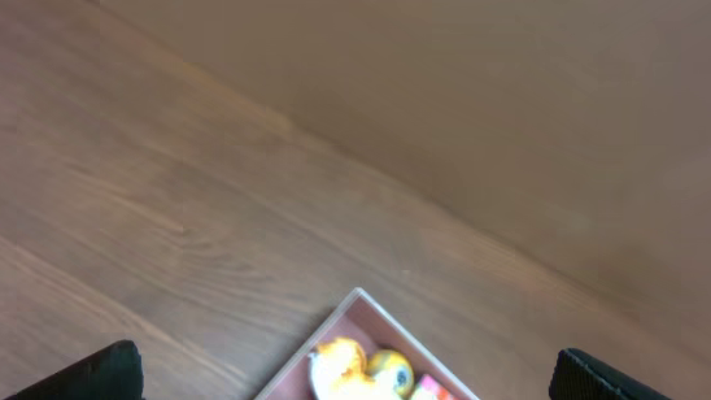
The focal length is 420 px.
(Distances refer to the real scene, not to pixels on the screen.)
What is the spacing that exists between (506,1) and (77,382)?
0.464 metres

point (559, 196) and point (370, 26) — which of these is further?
point (559, 196)

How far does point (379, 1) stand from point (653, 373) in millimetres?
696

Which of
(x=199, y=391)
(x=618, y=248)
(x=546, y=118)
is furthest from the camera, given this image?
(x=618, y=248)

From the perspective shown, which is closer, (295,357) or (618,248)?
(295,357)

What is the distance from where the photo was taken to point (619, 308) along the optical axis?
27.72 inches

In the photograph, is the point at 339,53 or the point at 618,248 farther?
the point at 618,248

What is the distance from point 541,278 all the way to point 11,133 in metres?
0.802

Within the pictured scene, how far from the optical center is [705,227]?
1.709ft

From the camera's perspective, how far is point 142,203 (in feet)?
1.815

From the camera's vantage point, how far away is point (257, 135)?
660 mm

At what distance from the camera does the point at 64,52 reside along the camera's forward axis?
0.629 m

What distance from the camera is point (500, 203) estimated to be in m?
0.641

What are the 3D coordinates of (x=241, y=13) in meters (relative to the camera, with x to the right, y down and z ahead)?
(-0.155, -0.253, 0.577)

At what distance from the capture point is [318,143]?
2.259 feet

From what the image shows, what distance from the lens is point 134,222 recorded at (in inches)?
21.17

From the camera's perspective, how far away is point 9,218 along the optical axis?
49.6 cm

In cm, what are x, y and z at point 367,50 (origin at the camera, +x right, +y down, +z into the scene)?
(1.5, -18.8, 53.6)

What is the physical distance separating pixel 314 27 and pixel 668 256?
0.572m

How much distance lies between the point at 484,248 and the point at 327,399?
0.367 m

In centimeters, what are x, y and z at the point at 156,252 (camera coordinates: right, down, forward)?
(-25.3, 6.7, 52.7)

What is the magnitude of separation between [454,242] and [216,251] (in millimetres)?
363

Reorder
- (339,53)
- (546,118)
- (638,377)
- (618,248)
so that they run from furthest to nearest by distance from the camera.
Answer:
(638,377), (618,248), (339,53), (546,118)
